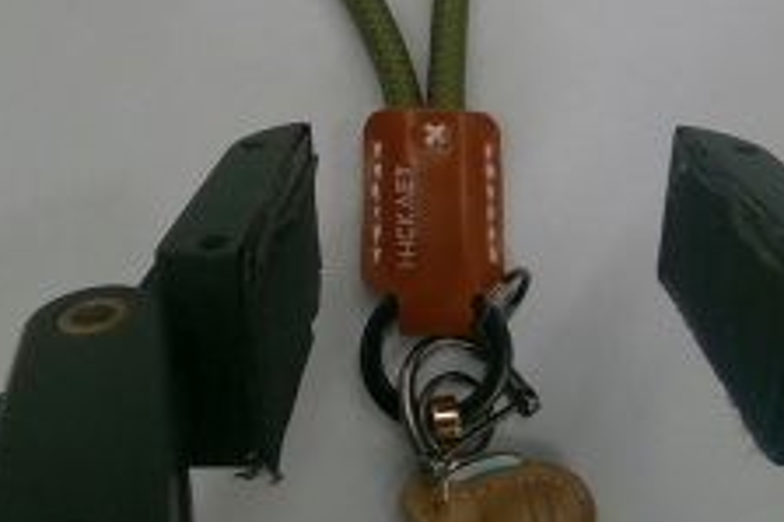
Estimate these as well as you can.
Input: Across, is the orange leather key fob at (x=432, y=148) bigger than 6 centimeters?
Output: Nope.
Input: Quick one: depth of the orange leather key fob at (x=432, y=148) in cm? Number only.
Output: 13.4
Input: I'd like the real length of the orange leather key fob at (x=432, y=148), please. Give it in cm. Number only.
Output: 3.9
